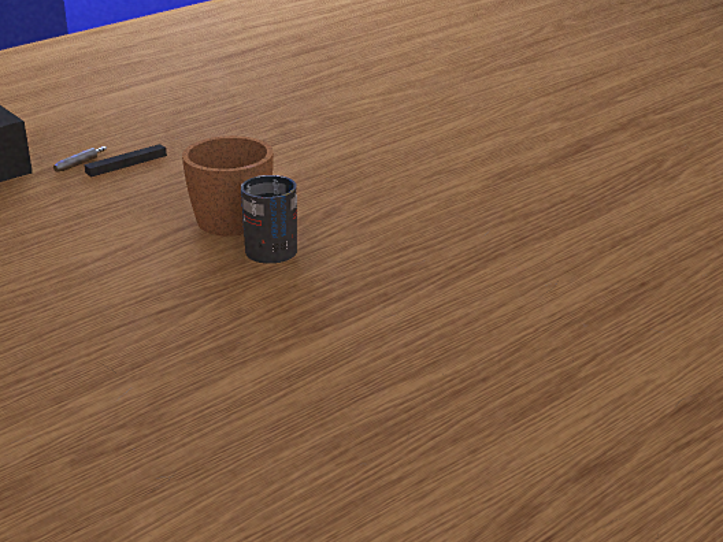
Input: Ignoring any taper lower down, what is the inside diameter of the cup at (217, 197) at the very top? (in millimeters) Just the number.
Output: 58
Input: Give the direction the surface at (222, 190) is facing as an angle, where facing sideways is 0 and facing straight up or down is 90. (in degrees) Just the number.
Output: 5
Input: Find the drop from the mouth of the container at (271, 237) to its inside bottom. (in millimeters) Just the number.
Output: 47
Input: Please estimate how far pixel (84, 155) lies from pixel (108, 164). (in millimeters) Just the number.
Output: 31
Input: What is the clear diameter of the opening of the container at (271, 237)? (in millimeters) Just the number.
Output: 35
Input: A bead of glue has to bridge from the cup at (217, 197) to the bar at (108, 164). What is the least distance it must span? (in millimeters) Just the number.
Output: 112
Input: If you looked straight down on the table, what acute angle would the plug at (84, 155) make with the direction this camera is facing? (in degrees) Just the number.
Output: 37
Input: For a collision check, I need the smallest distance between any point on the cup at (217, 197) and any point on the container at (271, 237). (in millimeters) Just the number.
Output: 7
